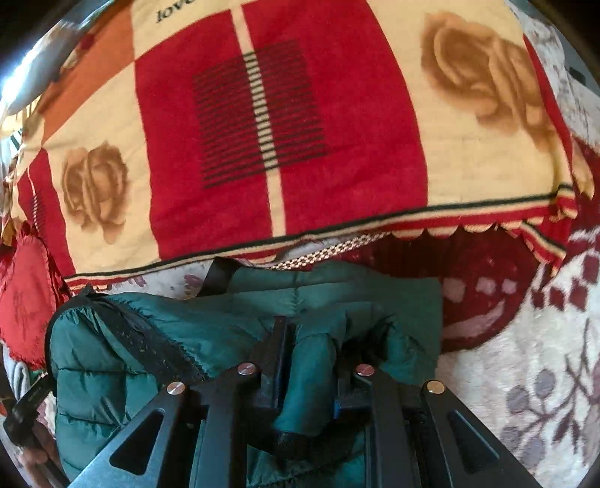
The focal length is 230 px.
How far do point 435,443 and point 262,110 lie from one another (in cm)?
24.1

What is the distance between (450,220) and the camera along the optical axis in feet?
0.58

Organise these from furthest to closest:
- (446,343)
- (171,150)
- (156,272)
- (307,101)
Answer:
1. (156,272)
2. (171,150)
3. (307,101)
4. (446,343)

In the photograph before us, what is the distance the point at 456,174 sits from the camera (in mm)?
161

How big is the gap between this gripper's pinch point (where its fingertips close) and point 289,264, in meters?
0.10

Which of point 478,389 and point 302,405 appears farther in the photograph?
point 478,389

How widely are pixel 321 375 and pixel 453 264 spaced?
0.17m

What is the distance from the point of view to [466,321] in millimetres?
146

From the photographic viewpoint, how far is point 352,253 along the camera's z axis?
217 millimetres

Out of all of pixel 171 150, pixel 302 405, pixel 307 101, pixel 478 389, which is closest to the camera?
pixel 302 405

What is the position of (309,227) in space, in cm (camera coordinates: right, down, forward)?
(0.7, -3.3, 19.9)

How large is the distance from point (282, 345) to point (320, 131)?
169 mm

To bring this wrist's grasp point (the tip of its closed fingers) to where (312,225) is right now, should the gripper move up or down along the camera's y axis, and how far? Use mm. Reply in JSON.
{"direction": "up", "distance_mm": 71}

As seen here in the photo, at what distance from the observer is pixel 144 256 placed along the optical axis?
0.747 ft

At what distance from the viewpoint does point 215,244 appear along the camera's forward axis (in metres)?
0.21

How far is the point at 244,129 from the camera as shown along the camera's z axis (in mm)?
179

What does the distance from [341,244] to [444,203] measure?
107 mm

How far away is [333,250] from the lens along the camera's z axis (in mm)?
219

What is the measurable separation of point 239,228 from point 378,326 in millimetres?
151

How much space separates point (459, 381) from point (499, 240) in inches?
5.54

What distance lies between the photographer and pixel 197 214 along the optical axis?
20.6 cm

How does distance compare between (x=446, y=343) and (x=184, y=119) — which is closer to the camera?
(x=446, y=343)

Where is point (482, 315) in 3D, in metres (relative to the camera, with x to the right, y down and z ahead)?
(0.147, 0.041, 0.142)

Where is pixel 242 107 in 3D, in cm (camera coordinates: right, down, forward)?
(-5.4, -14.5, 17.2)

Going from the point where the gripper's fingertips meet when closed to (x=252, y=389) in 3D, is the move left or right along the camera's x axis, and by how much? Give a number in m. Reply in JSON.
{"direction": "left", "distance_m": 0.019}

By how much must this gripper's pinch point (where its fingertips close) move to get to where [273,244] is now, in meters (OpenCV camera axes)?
(-0.026, -0.056, 0.079)
